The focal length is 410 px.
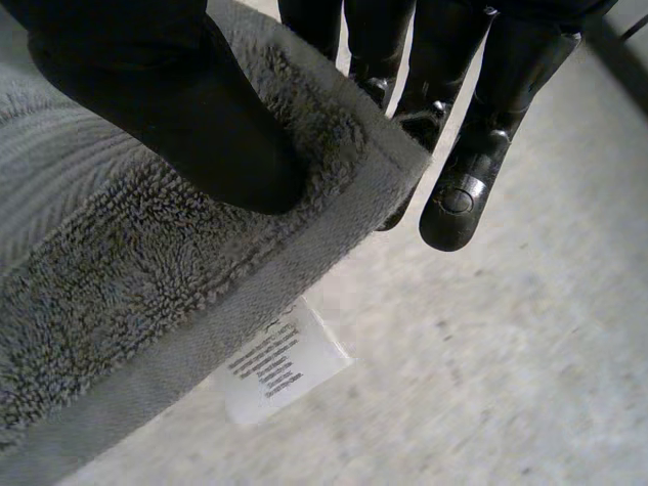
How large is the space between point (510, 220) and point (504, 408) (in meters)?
0.349

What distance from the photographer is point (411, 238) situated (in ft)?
2.209

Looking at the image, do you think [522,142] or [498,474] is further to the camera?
[522,142]

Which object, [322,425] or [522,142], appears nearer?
[322,425]

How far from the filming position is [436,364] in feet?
2.006

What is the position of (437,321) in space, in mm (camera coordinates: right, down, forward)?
(179, 124, 636)

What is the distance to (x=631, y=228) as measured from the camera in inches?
35.29

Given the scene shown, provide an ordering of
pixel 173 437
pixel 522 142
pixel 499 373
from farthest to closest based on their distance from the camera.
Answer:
pixel 522 142
pixel 499 373
pixel 173 437

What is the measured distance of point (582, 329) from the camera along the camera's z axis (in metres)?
0.743

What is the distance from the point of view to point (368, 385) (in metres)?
0.563

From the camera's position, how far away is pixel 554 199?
0.848 metres

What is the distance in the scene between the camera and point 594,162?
0.943 m

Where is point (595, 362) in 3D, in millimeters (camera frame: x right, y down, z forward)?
(487, 215, 723)

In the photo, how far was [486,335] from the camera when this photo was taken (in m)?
0.665

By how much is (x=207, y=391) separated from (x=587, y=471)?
0.601 metres

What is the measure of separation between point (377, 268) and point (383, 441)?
24.5 centimetres

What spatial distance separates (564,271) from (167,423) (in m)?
0.737
